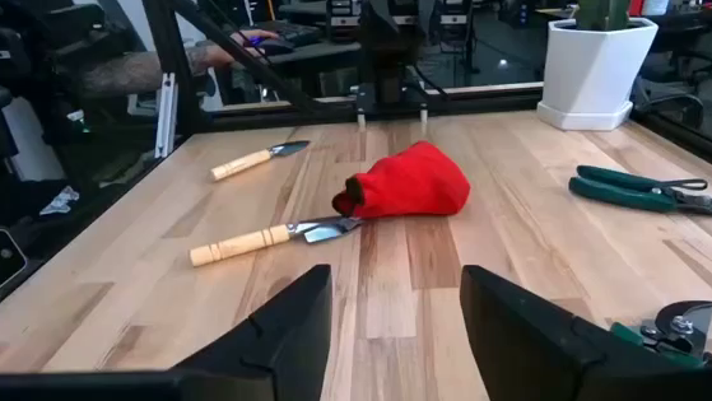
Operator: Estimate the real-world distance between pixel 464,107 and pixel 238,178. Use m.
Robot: 0.400 metres
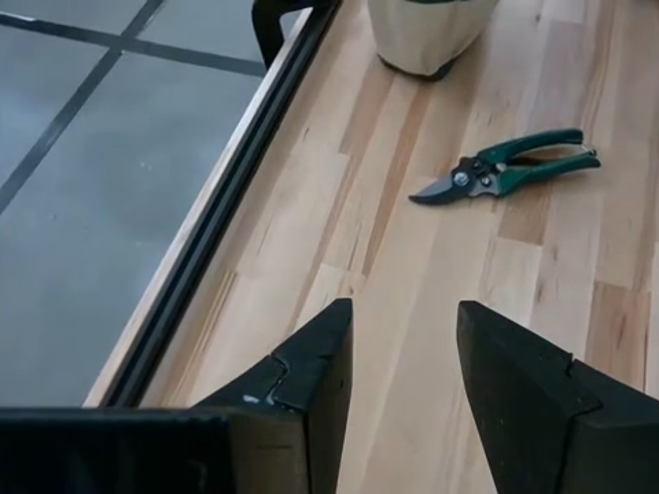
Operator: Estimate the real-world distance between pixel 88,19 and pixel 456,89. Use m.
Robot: 2.149 metres
